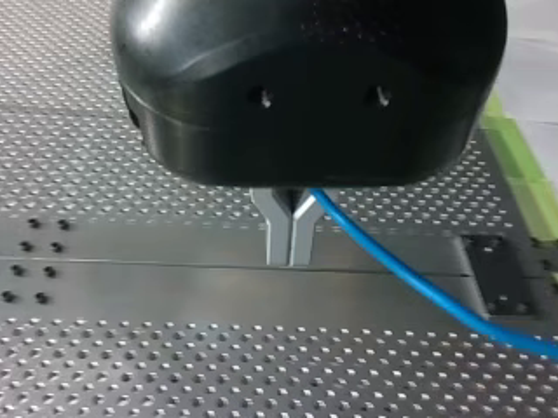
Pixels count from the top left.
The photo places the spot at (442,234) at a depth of 58.2 cm.
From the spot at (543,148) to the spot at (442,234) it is 22.7 cm.
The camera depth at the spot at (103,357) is 44.7 cm.
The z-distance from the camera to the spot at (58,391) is 42.1 cm.
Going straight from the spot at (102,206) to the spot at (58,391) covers 20.8 cm.
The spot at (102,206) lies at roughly 56.3 cm from the camera.
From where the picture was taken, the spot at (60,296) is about 48.1 cm away.
